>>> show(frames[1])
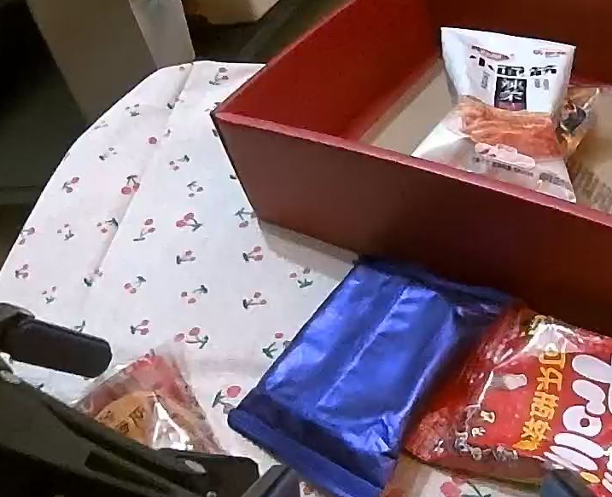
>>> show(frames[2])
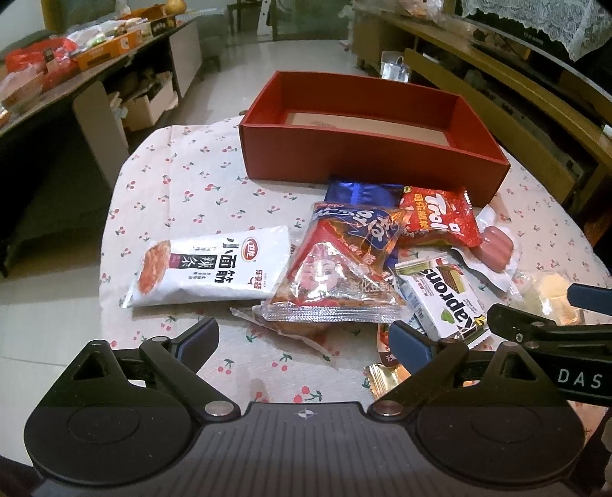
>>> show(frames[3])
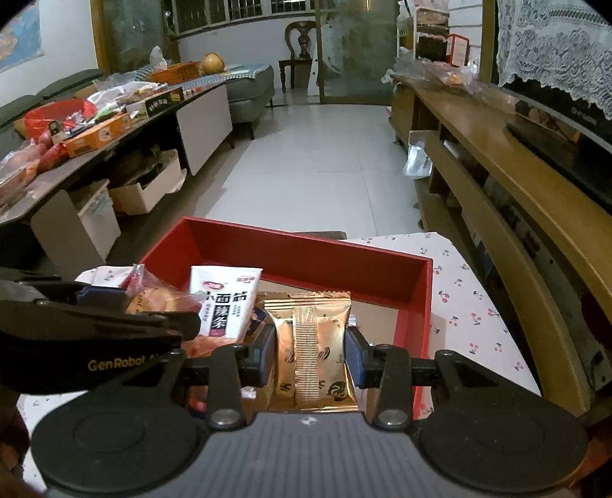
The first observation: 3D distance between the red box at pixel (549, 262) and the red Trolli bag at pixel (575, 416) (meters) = 0.057
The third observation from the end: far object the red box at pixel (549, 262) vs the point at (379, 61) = point at (379, 61)
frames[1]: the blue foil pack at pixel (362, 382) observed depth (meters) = 0.233
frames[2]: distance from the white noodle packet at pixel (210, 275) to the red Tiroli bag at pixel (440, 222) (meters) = 0.213
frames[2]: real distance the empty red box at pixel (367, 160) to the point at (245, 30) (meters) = 3.325
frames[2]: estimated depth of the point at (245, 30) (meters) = 2.387
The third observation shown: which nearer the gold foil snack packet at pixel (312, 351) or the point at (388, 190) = gold foil snack packet at pixel (312, 351)
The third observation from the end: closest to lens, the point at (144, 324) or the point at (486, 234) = point at (486, 234)
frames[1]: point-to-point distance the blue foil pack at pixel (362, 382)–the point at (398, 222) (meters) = 0.071
